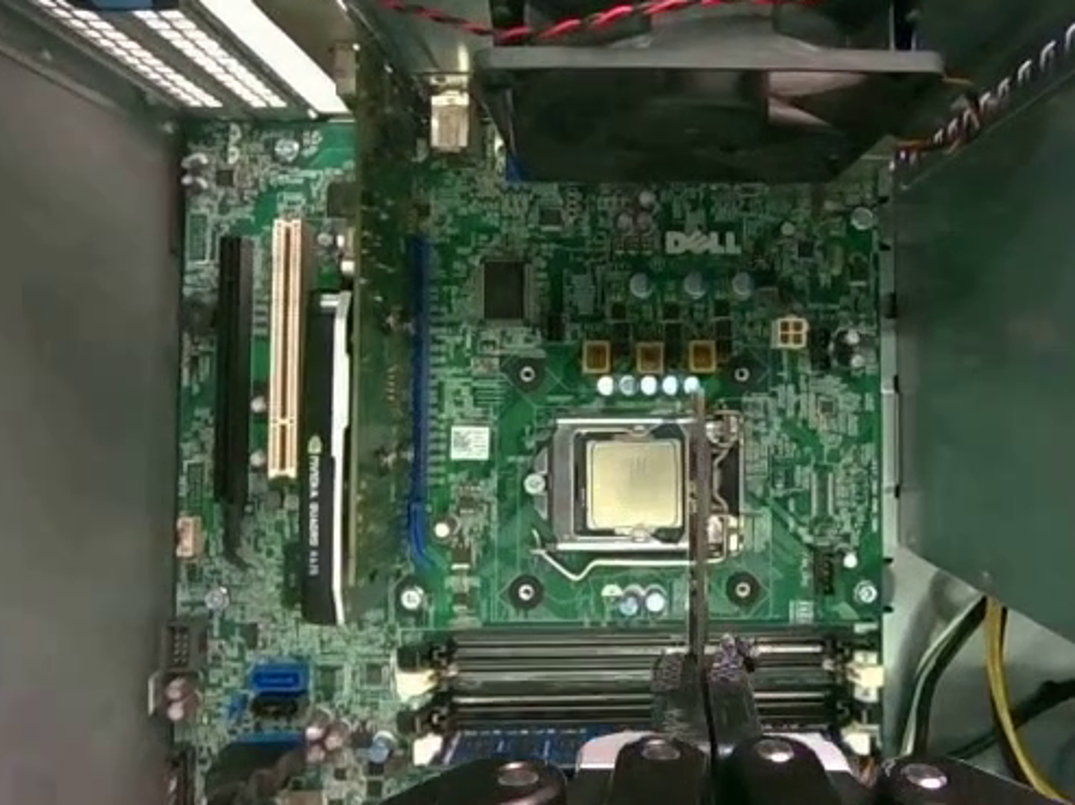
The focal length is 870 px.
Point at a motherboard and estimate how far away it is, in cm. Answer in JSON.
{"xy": [448, 361], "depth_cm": 30.2}
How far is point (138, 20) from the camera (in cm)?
22.0
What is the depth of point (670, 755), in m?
0.107
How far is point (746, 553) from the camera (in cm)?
30.3
